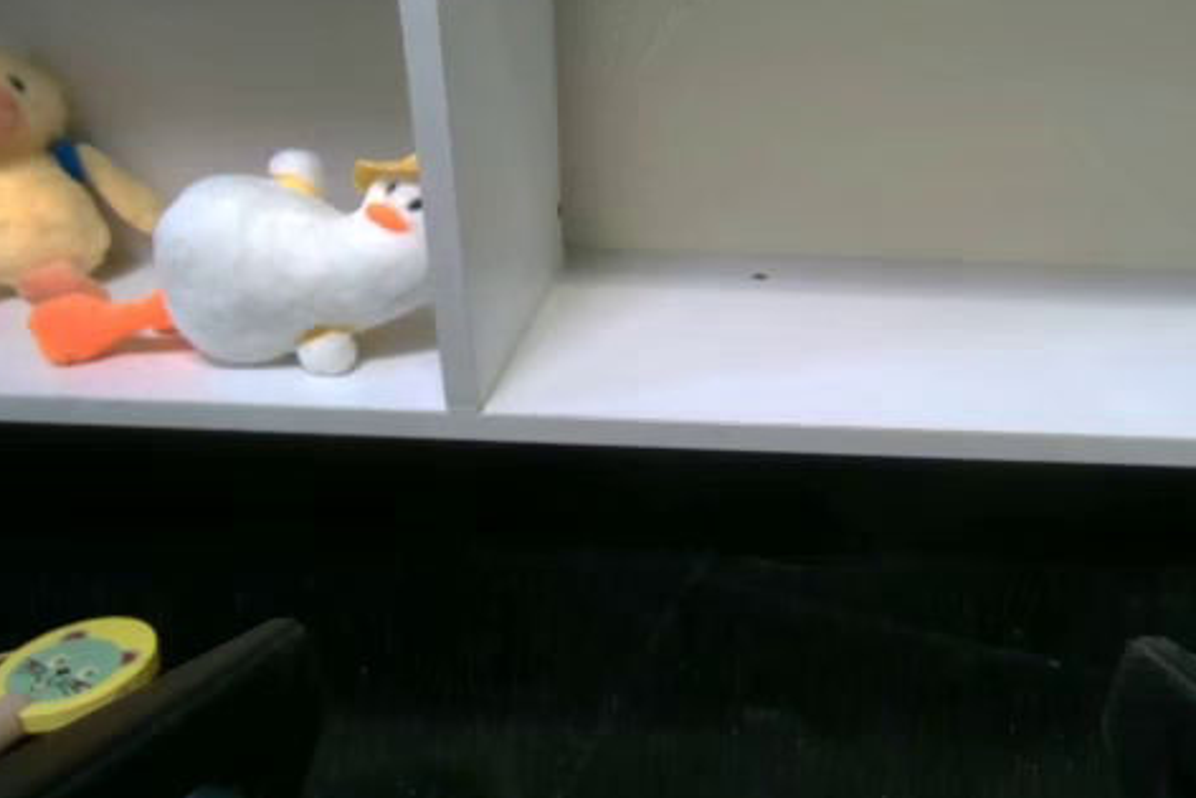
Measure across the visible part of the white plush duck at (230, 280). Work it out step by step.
Actual size: about 7.5 cm
Edges: (228, 363), (233, 176)
Size in the image = sqrt((233 - 228)^2 + (363 - 176)^2) = 187 px
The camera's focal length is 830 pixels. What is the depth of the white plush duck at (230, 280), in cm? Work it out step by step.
Depth = focal length * actual size / size in the image = 830 * 7.5 / 187 = 33.3 cm
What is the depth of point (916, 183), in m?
0.464
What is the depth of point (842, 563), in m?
0.388
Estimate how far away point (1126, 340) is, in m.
0.393
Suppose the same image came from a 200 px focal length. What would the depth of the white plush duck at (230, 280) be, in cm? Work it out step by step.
Depth = focal length * actual size / size in the image = 200 * 7.5 / 187 = 8.0 cm
